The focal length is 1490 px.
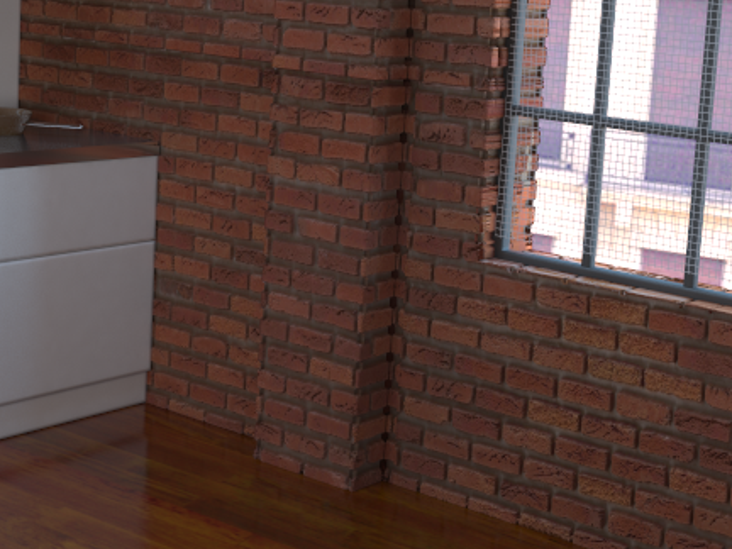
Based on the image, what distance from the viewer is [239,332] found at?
4.67 m

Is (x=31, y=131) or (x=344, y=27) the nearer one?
(x=344, y=27)

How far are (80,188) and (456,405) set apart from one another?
1350 millimetres

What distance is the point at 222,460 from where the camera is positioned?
4.47 meters

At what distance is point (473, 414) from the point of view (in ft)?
13.5

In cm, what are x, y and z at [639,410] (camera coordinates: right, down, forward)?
(69, 34, 377)

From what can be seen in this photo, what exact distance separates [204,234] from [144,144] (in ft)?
1.12

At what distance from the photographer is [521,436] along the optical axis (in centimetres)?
402

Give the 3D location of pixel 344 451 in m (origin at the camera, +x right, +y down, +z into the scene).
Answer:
(-0.06, 0.50, 4.27)

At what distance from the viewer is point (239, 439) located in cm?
466

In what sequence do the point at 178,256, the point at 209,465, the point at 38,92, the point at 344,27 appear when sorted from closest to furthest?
the point at 344,27
the point at 209,465
the point at 178,256
the point at 38,92

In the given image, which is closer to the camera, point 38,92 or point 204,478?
point 204,478

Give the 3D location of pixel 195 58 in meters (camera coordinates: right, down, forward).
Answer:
(-0.53, -0.68, 4.66)

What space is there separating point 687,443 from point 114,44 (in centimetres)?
233

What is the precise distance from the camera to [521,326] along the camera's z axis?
13.0ft

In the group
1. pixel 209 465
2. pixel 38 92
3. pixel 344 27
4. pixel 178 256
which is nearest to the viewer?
pixel 344 27

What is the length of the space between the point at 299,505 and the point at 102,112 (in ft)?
5.19

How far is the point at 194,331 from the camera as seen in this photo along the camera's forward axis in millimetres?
4818

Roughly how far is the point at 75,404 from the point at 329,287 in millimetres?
1032

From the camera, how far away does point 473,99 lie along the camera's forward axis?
3.98 metres

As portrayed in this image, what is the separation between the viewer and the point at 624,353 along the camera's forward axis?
3788 mm

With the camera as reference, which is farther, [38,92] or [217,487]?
[38,92]

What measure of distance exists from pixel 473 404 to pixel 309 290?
572 millimetres
